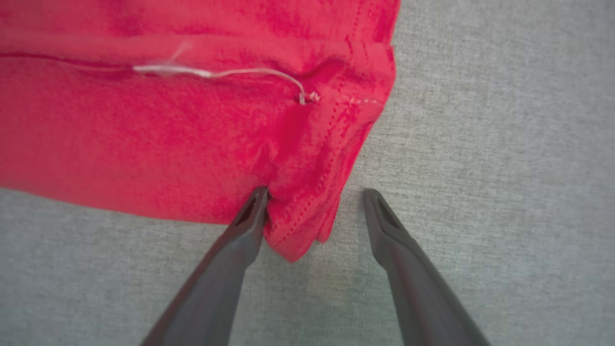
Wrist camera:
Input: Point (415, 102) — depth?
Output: Roughly 10.1 centimeters from the viewpoint.
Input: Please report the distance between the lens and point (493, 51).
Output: About 10.4 centimeters from the camera.
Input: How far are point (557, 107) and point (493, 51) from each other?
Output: That's roughly 4.1 centimeters.
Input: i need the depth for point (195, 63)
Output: Roughly 8.7 centimeters from the viewpoint.
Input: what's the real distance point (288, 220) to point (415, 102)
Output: Best guess: 7.4 centimeters.
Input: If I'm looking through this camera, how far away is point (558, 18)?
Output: Its depth is about 10.6 centimeters.
